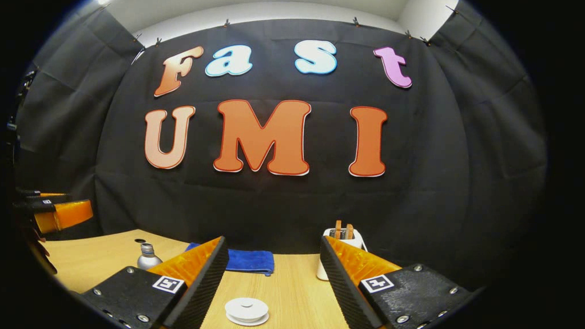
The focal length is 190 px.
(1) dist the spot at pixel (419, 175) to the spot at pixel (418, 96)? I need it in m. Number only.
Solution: 0.443
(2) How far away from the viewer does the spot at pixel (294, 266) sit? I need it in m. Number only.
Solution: 0.580
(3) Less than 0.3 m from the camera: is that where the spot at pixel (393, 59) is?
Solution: No.
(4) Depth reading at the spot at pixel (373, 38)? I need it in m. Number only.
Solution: 0.712
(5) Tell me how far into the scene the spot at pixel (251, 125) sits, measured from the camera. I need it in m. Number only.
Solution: 0.662
